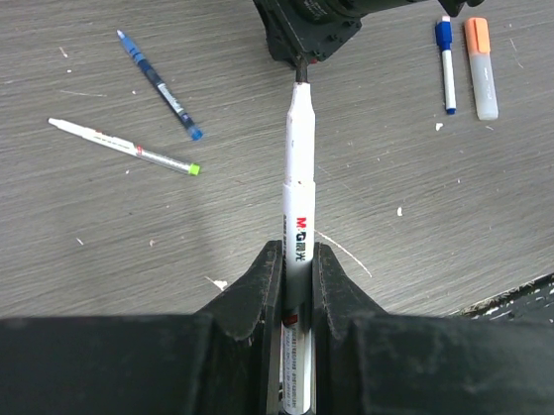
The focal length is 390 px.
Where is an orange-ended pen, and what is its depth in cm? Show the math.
Position in the image: (476, 28)
Opposite edges: (475, 18), (488, 119)
Size in the image = √((488 − 475)² + (119 − 18)²) = 102 px
Actual size ≈ 11.5 cm
Distance = focal length × actual size ÷ size in the image = 390 × 11.5 ÷ 102 = 44.0 cm
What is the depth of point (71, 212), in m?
0.32
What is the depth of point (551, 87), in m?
0.46
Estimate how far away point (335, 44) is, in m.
0.30
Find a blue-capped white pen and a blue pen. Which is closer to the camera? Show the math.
Blue-capped white pen: pixel (443, 28), depth ≈ 42.2 cm
Blue pen: pixel (139, 59), depth ≈ 34.3 cm
Comparison: 34.3 < 42.2
Closer: blue pen
